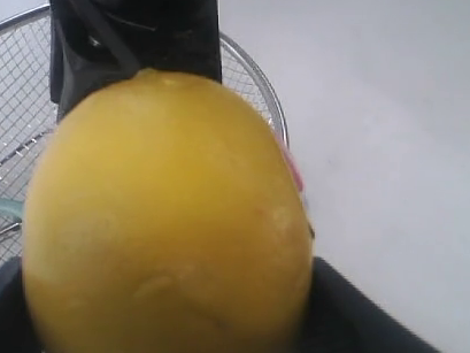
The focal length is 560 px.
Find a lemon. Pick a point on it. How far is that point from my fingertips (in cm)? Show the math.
Where the fingertips would meet: at (165, 296), depth ~ 12.0 cm
Lemon: at (168, 251), depth ~ 8.9 cm
Ahead = object depth - fingertip depth = 8.9 - 12.0 = -3.1 cm
Right of the fingertips ~ 0.0 cm
Down from the fingertips ~ -1.5 cm
Total distance = sqrt(ahead**2 + right**2 + down**2) = sqrt((-3.1)**2 + 0.0**2 + (-1.5)**2) = 3.4 cm
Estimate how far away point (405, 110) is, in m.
0.409
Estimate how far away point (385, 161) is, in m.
0.384
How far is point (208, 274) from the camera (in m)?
0.089
